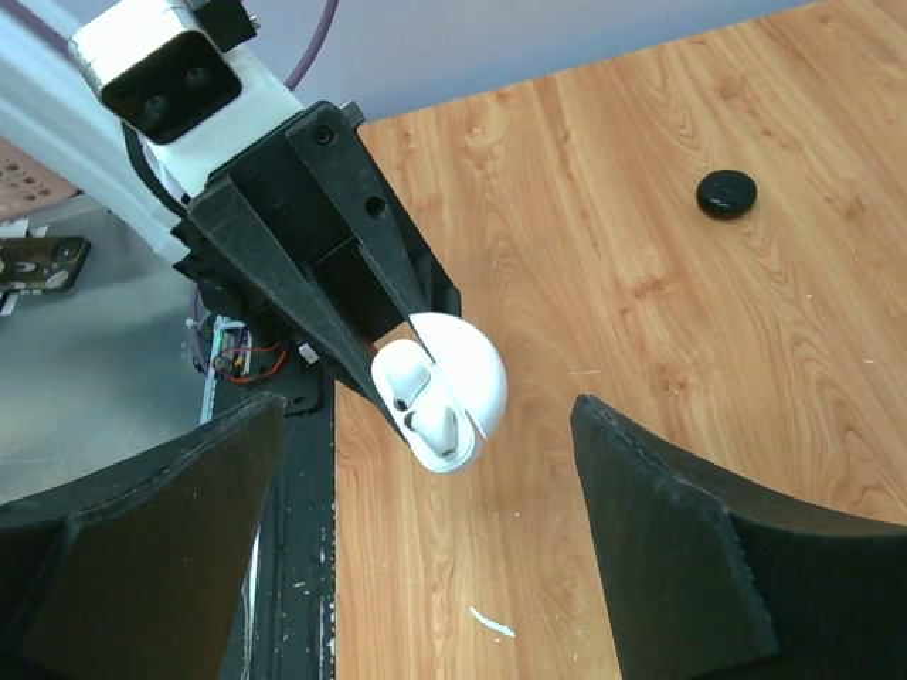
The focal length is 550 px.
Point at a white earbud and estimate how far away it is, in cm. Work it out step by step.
Pixel: (445, 403)
Edges: (395, 342), (489, 436)
Size in pixels = sqrt((489 - 395)**2 + (436 - 342)**2) = 133 px
Physical size ~ 4.4 cm
Distance from the camera = focal length * physical size / size in pixels = 550 * 4.4 / 133 = 18.2 cm
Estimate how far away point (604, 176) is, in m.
0.542
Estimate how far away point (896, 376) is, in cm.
38.5
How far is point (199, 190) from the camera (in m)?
0.216
